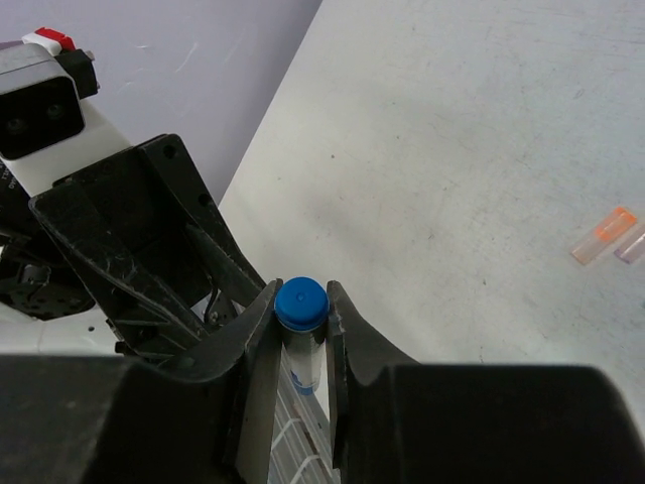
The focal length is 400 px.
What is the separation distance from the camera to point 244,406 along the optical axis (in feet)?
0.213

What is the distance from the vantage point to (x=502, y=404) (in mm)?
32

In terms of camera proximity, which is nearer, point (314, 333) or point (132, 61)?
point (314, 333)

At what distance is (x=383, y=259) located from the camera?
1.276 ft

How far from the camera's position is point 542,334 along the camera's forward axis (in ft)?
0.854

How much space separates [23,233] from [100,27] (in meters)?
0.448

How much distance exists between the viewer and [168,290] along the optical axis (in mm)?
193

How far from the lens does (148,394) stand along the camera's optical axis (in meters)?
0.037

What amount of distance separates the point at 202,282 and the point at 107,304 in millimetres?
56

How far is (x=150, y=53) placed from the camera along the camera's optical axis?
0.606 meters

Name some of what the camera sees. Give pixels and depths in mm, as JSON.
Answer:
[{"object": "round blue cap", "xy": [300, 303], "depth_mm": 110}, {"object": "orange-tipped cap", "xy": [603, 234], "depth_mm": 248}]

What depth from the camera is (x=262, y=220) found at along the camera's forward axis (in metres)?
0.600

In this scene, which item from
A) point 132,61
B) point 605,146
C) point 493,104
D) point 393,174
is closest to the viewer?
point 605,146

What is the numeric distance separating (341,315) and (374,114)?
15.54 inches

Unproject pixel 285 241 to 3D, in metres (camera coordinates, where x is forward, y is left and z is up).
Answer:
(0.534, 0.050, 0.009)

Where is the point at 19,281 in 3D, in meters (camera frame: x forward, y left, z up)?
(0.294, 0.229, -0.026)

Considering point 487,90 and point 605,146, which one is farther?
point 487,90

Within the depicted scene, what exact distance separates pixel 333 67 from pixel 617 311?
469 mm
